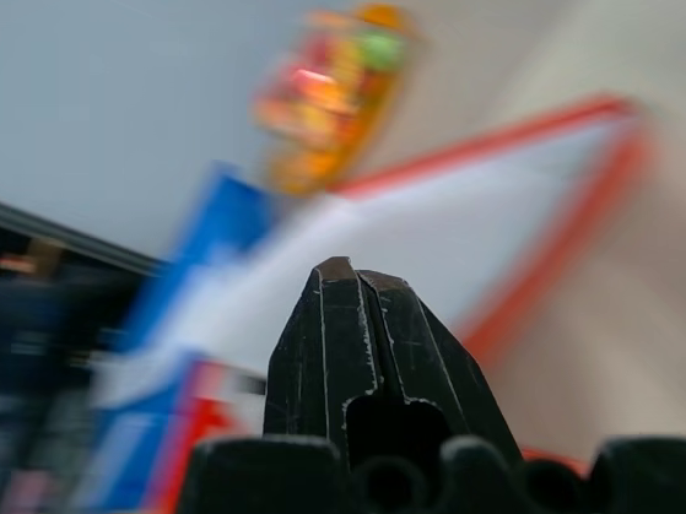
Depth-wise, which is further back, pixel (95,230) or pixel (625,86)?
pixel (95,230)

Identify the one closer to the camera: pixel (608,276) or pixel (320,324).
pixel (320,324)

Looking at this photo, what's the depth of pixel (671,122)? Use centimetres.
18 cm

Check: pixel (139,263) nearer than 48 cm to camera? Yes or no?
no

